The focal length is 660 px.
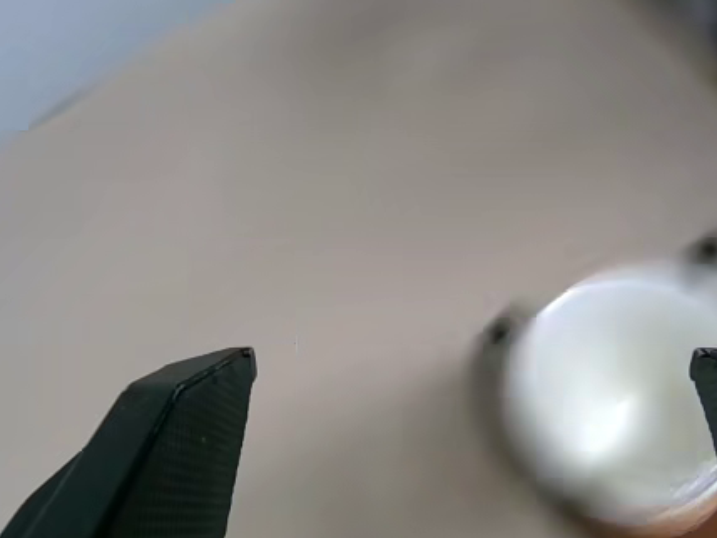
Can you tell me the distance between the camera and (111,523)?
0.059m

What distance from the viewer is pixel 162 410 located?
71mm

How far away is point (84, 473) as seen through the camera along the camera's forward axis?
0.064 m

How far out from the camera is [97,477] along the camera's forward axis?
6.3 cm
